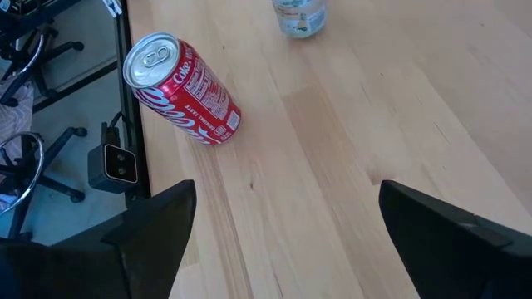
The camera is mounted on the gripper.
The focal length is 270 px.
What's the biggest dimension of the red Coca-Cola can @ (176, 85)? That's around 12.6 cm.
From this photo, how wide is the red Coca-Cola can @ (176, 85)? roughly 6.0 cm
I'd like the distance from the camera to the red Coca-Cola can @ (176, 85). Estimated at 21.9 cm.
